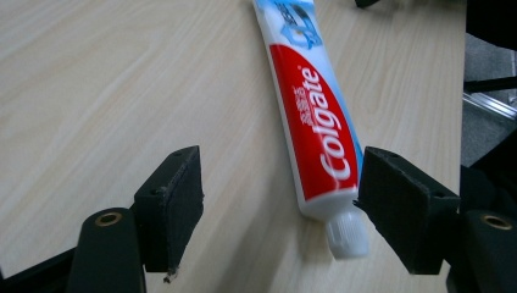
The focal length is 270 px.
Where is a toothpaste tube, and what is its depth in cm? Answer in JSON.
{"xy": [326, 155], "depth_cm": 13.6}
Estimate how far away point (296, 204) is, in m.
0.150
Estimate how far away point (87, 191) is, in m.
0.133
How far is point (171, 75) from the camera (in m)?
0.175
